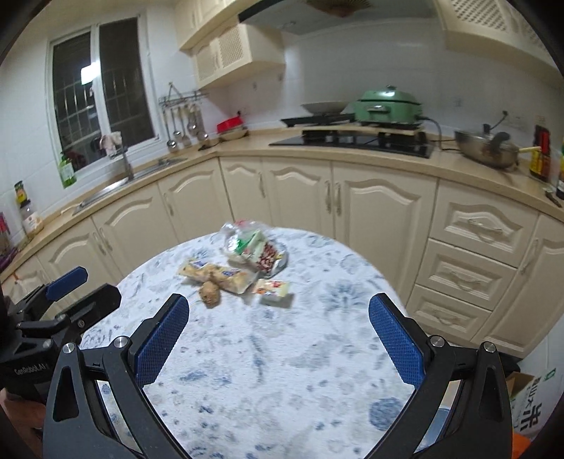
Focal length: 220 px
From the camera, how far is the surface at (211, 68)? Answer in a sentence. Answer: Along the camera's viewing axis, the surface at (211, 68) is 132.8 centimeters out.
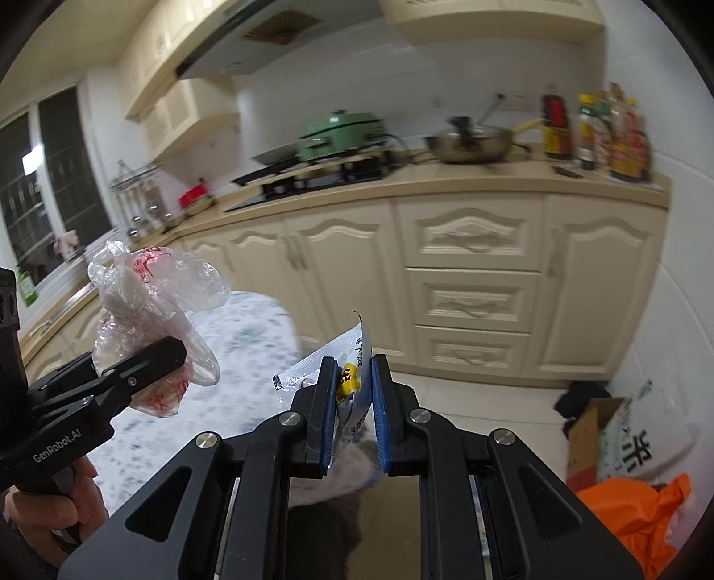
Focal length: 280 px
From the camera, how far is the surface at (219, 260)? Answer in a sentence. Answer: Along the camera's viewing axis, the surface at (219, 260) is 124.9 centimeters out.
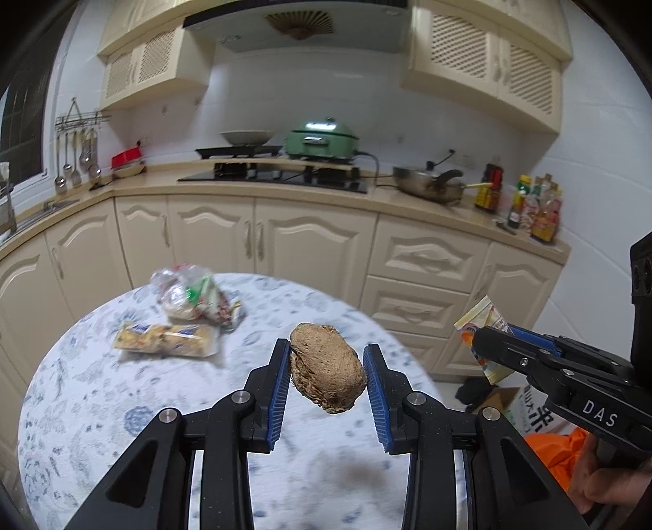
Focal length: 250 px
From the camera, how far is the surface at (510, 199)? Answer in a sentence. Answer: Along the camera's viewing axis, the surface at (510, 199) is 102.3 centimeters out.
